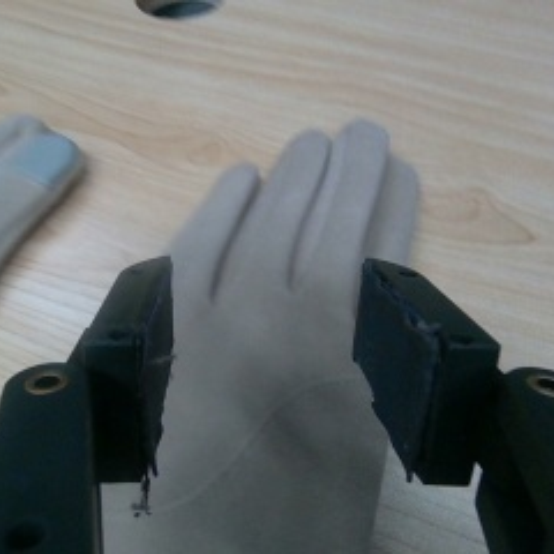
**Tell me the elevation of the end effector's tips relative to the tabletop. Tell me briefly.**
I'd estimate 4.9 cm.

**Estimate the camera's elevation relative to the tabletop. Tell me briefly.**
The camera is at 14.8 cm.

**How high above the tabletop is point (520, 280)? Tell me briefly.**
Its height is 0.0 cm.

